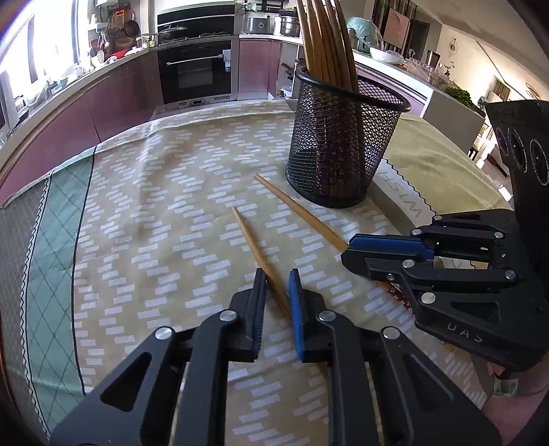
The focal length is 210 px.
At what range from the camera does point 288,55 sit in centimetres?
139.4

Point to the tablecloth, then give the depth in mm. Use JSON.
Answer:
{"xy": [172, 206], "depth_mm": 154}

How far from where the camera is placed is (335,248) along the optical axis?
145mm

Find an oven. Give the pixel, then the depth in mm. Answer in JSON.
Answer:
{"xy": [196, 72], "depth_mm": 1606}

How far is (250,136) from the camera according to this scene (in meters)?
0.22

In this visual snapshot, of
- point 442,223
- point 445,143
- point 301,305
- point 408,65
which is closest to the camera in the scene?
point 301,305

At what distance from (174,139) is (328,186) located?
0.17 meters

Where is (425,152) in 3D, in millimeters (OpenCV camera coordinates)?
(236, -109, 259)

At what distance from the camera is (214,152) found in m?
0.20

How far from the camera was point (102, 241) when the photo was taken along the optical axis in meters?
0.13

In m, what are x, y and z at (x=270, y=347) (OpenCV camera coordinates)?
(-0.003, 0.069, 0.101)

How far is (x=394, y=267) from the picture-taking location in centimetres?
10.2

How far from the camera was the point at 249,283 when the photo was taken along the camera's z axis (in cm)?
12.4

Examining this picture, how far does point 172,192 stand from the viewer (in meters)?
0.16

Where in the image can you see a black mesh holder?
(347, 144)

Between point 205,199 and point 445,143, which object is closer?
point 205,199

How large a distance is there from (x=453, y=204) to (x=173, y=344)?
298 millimetres

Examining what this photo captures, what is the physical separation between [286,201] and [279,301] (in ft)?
0.26

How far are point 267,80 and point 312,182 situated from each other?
7.620ft

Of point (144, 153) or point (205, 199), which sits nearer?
point (205, 199)
